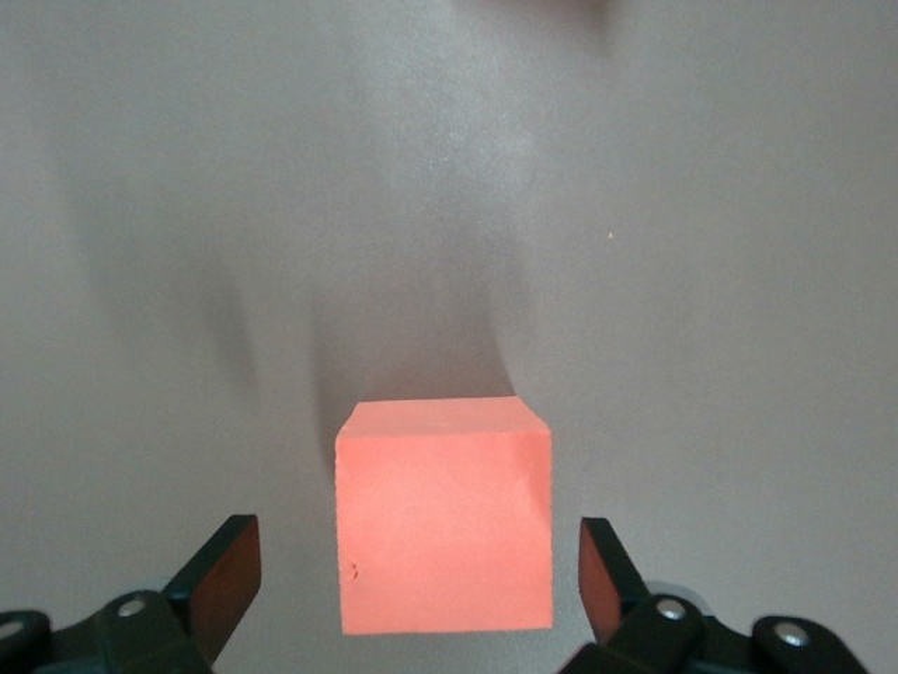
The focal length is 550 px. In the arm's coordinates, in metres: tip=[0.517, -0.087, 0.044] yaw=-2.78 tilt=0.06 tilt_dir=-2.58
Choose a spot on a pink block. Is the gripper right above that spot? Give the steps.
Pink block: at (444, 480)
Where the gripper would land: (419, 548)
Offset right in the picture ≈ 0.008 m
Offset up in the picture ≈ 0.024 m
Picture right, in the arm's axes = (cos(yaw), sin(yaw)) = (cos(-2.78), sin(-2.78)) = (-0.935, -0.354)
Picture up, in the arm's axes = (-sin(yaw), cos(yaw)) = (0.354, -0.935)
Move = offset right × picture right + offset up × picture up = 0.008 × (-0.935, -0.354) + 0.024 × (0.354, -0.935) = (0.001, -0.025) m
Target = tip + move = (0.517, -0.087) + (0.001, -0.025) = (0.518, -0.112) m
Length of the move = √(0.001² + (-0.025)²) = 0.025 m
Lined up (within 0.02 m)? 0.025 ≥ 0.02, so no
